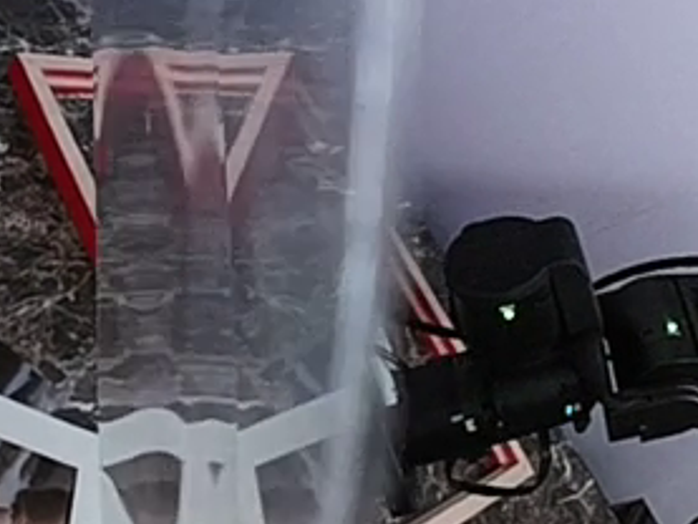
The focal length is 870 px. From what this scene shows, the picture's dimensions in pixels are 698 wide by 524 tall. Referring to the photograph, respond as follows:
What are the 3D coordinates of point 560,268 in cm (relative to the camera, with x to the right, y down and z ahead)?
(10.3, 0.3, 41.1)

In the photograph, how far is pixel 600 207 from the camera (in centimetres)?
87.2

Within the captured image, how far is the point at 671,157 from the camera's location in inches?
32.49

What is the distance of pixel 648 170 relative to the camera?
840 millimetres

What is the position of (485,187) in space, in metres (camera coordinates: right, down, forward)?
(0.149, -0.080, 0.936)

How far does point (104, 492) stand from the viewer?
0.444 metres

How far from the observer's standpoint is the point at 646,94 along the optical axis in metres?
0.828

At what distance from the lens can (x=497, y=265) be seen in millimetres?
422

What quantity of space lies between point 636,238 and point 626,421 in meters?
0.462

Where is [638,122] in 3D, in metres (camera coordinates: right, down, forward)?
(0.295, -0.139, 0.838)

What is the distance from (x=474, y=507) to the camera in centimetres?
65.6

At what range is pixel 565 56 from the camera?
2.837 feet

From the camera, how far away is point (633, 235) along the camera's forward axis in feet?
2.818

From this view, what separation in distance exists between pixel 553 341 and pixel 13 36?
462 millimetres

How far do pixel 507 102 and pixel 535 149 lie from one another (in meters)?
0.059

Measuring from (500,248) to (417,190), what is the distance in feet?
1.806
